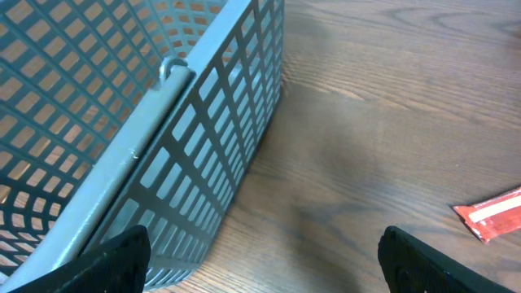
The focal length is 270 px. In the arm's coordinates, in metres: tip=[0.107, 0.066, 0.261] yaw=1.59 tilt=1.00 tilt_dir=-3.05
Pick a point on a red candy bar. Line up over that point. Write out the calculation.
Red candy bar: at (492, 216)
Spot straight below the gripper: (286, 286)
Gap right in the picture ≈ 0.269 m
Gap up in the picture ≈ 0.079 m
Picture right, in the arm's axes = (cos(yaw), sin(yaw)) = (cos(1.59), sin(1.59)) = (-0.019, 1.000)
Picture up, in the arm's axes = (-sin(yaw), cos(yaw)) = (-1.000, -0.019)
Move = gap right × picture right + gap up × picture up = 0.269 × (-0.019, 1.000) + 0.079 × (-1.000, -0.019) = (-0.084, 0.267) m
Goal = tip + move = (0.107, 0.066) + (-0.084, 0.267) = (0.023, 0.333) m
Distance to move = √((-0.084)² + 0.267²) = 0.280 m
Lined up before the move (within 0.02 m)? 0.280 ≥ 0.02, so no
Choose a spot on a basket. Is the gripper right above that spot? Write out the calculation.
Basket: at (134, 122)
Spot straight below the gripper: (286, 286)
Gap right in the picture ≈ -0.060 m
Gap up in the picture ≈ 0.054 m
Picture right, in the arm's axes = (cos(yaw), sin(yaw)) = (cos(1.59), sin(1.59)) = (-0.019, 1.000)
Picture up, in the arm's axes = (-sin(yaw), cos(yaw)) = (-1.000, -0.019)
Move = gap right × picture right + gap up × picture up = -0.060 × (-0.019, 1.000) + 0.054 × (-1.000, -0.019) = (-0.053, -0.061) m
Goal = tip + move = (0.107, 0.066) + (-0.053, -0.061) = (0.054, 0.005) m
Distance to move = √((-0.053)² + (-0.061)²) = 0.081 m
Lined up (within 0.02 m)? 0.081 ≥ 0.02, so no
